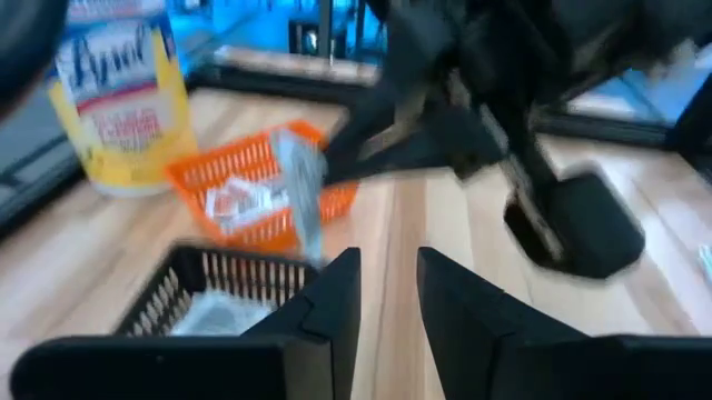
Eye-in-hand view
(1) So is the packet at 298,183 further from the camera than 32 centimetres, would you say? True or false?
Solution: false
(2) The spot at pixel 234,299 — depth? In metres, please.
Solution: That's 0.268 metres.
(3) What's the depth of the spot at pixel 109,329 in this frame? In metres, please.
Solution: I'd say 0.257 metres.
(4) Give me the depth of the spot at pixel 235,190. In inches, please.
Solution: 14.0 inches from the camera.
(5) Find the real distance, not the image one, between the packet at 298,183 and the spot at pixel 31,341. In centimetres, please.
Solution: Somewhere around 24.1 centimetres.
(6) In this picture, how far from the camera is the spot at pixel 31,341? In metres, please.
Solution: Depth: 0.246 metres.
